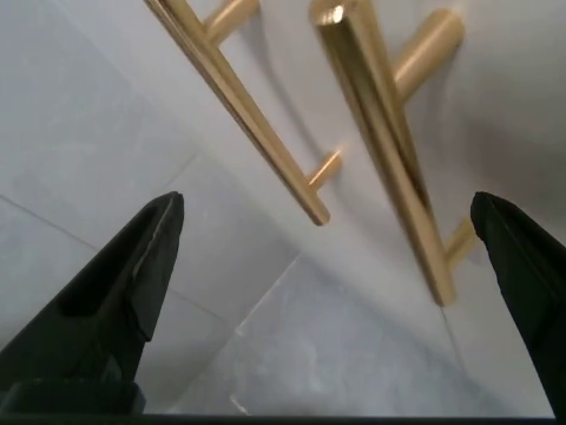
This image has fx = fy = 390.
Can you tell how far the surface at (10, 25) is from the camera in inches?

16.7 inches.

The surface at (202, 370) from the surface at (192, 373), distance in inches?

0.9 inches.

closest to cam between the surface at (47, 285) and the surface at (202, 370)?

The surface at (47, 285).

